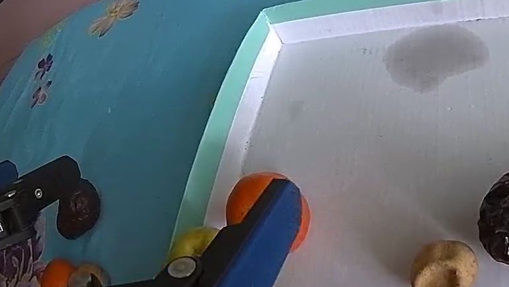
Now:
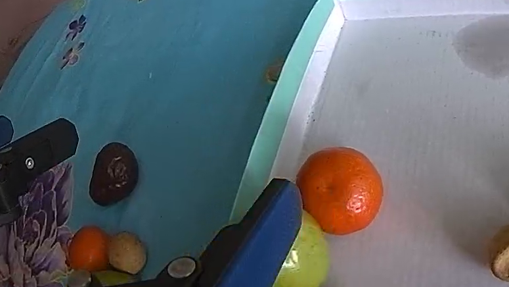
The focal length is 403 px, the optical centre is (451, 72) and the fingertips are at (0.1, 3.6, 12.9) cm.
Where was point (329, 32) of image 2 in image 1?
[265, 57]
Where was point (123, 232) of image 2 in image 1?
[87, 263]
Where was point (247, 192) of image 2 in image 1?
[186, 218]
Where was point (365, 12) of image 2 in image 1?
[299, 34]
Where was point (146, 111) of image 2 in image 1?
[106, 145]
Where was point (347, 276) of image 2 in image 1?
out of view
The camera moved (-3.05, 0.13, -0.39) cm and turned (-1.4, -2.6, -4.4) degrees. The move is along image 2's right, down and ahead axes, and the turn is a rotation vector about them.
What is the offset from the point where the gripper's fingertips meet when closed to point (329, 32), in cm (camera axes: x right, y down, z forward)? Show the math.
In image 1: (265, 57)
Lens distortion: too large to triangulate
Estimated depth ≈ 25.4 cm
Right of the camera ≈ -7.9 cm
Down from the camera ≈ -2.6 cm
From the fingertips = (right, down, depth) − fingertips = (-7.9, -2.6, 25.4) − (0.1, 3.6, 12.9) = (-8.0, -6.2, 12.5) cm
Would closing now pinch that exact spot? no
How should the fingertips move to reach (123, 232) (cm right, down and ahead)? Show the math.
In image 1: (87, 263)
Lens distortion: too large to triangulate
Estimated depth ≈ 16.0 cm
Right of the camera ≈ -18.8 cm
Down from the camera ≈ 9.2 cm
From the fingertips = (right, down, depth) − fingertips = (-18.8, 9.2, 16.0) − (0.1, 3.6, 12.9) = (-18.9, 5.6, 3.1) cm
Would closing now pinch that exact spot? no
